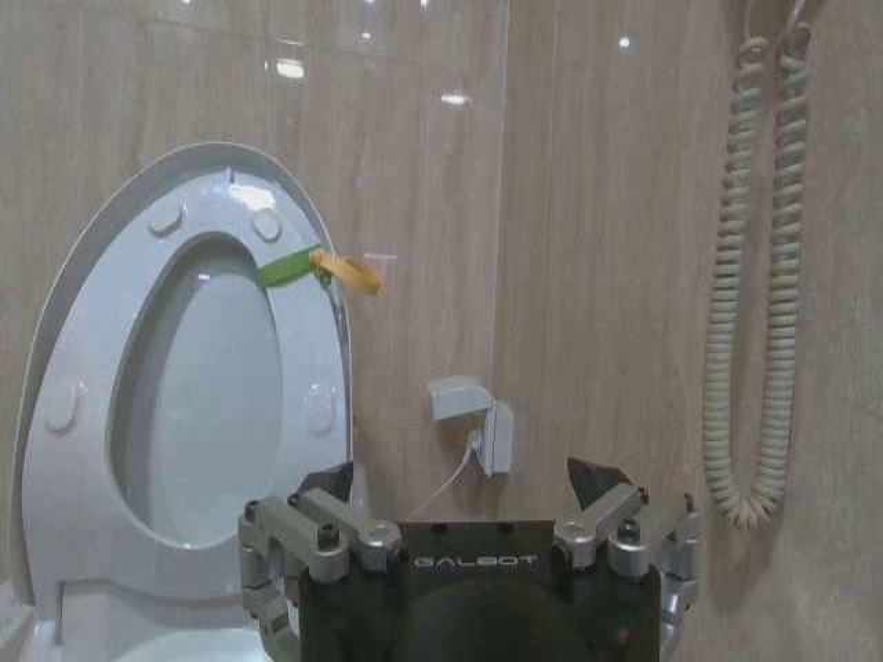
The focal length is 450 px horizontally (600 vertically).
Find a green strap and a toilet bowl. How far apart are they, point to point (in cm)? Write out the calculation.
Green strap: at (295, 265), depth ~ 60.5 cm
Toilet bowl: at (185, 396), depth ~ 60.6 cm
Offset in the image plane ~ 20.4 cm
Depth offset = 60.6 - 60.5 = 0.1 cm
Total distance = sqrt(offset in the image plane**2 + depth offset**2) = sqrt(20.4**2 + 0.1**2) = 20.4 cm
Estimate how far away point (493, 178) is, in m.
0.970
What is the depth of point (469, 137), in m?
0.955
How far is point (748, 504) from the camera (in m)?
0.309
